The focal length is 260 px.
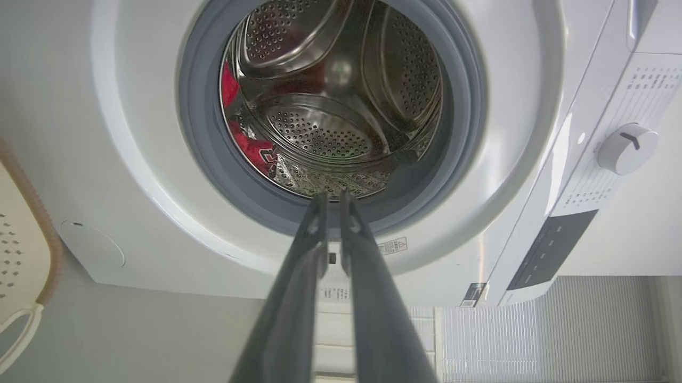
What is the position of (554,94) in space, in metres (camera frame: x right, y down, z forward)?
(0.216, -0.092, 0.257)

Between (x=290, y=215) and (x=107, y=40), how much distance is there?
29.1 cm

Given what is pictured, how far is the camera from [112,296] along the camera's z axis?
21.78 inches

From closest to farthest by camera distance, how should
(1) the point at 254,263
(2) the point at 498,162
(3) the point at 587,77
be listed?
(3) the point at 587,77 < (2) the point at 498,162 < (1) the point at 254,263

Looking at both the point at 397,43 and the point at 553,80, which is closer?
the point at 553,80

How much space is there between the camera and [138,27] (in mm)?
258

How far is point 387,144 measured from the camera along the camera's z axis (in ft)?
2.387

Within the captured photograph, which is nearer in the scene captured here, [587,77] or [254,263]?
[587,77]

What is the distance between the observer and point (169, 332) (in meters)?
0.733

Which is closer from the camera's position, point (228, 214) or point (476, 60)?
point (476, 60)

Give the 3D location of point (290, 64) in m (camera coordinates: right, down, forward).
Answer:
(-0.118, -0.293, 0.630)

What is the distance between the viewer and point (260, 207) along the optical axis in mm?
375

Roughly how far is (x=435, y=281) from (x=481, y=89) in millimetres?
286

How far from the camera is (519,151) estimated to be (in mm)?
303

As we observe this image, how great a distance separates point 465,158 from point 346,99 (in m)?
0.425

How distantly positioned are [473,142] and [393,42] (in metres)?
0.385

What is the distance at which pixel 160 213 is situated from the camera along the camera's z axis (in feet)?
1.199

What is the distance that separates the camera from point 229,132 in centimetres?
40.5

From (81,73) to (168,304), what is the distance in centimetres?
68.5

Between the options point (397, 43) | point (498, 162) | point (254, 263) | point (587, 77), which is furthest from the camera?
point (397, 43)

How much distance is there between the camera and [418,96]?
0.629 metres

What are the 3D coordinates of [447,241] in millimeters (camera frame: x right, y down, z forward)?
(156, 80, 378)

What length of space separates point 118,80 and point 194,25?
115 mm
